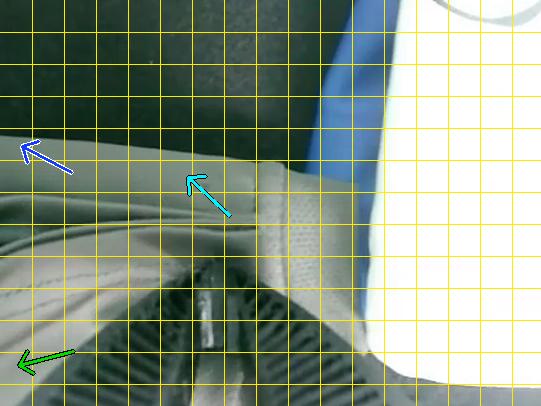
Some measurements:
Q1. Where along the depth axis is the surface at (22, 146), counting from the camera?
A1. 13.6 cm

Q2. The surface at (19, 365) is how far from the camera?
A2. 13.7 cm

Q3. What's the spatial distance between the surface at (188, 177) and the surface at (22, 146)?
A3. 4.3 cm

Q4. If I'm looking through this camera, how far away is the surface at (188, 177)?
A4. 13.7 cm

